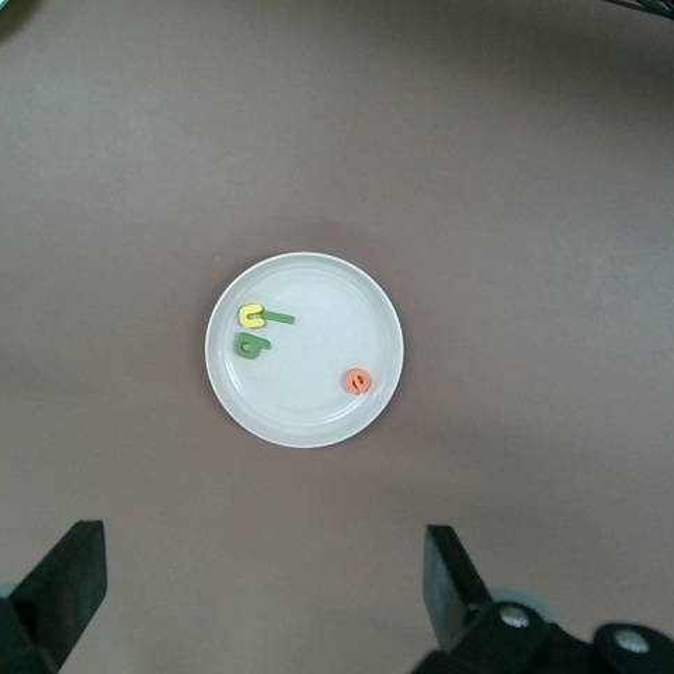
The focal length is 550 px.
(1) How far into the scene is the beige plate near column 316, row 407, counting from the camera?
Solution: Around 56.9cm.
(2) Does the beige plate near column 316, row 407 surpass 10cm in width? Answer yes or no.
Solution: yes
